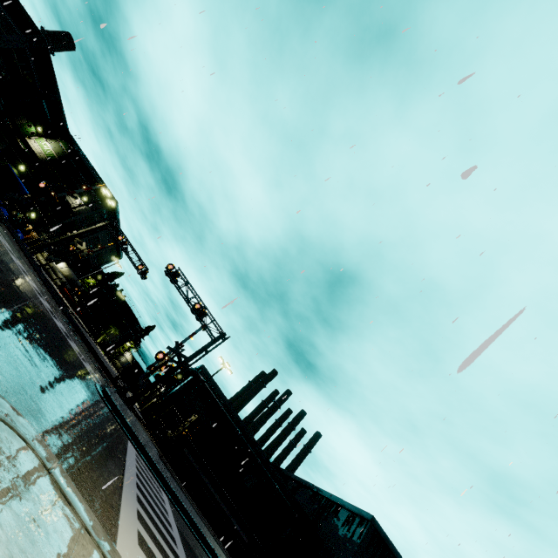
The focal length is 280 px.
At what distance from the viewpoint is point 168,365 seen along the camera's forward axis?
20.6 meters

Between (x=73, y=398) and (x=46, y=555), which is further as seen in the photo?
(x=73, y=398)

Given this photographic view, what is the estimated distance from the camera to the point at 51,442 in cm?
375

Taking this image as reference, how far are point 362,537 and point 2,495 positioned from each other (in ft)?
165

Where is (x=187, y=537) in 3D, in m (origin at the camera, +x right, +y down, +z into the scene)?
(-3.19, 9.06, 9.77)

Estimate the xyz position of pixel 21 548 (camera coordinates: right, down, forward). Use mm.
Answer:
(-1402, 1469, 1519)

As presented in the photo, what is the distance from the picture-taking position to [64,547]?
6.24 ft

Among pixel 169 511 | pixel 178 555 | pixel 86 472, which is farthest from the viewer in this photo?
pixel 169 511

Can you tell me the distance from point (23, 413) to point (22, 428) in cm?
162

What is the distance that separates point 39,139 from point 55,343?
192 ft

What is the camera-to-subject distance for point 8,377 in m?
3.78

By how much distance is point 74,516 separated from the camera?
2.31 metres

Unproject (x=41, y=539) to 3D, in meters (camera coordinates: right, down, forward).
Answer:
(-1.47, 1.61, 1.73)

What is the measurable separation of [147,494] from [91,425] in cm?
289

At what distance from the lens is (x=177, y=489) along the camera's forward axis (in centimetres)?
1452

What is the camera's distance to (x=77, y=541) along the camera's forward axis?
6.89 ft

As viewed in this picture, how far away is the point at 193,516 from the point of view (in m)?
13.5

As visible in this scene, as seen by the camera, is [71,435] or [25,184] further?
[25,184]

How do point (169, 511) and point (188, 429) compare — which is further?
point (188, 429)

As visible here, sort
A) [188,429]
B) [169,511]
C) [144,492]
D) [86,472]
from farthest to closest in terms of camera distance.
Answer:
[188,429], [169,511], [144,492], [86,472]

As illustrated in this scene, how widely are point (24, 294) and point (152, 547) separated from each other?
9.67m

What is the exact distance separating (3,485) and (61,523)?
0.64 m

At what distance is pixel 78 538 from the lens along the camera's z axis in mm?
2143
